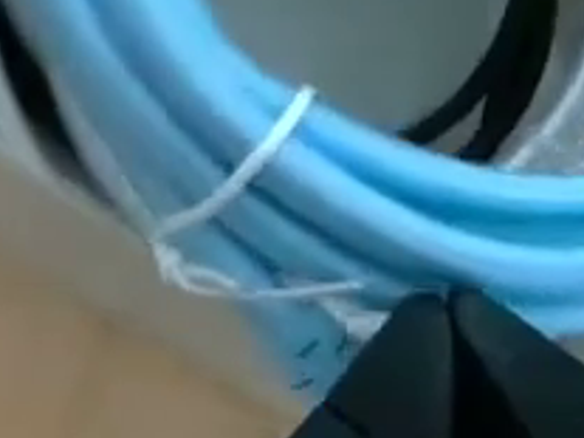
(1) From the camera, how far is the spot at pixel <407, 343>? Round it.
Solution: Around 3 inches
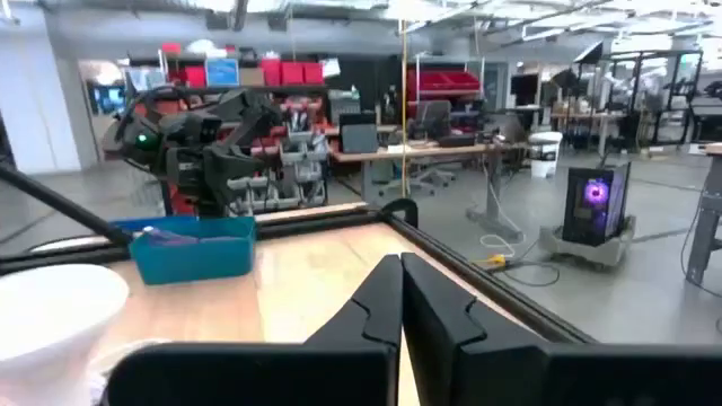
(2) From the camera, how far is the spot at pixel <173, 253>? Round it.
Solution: Around 22 inches
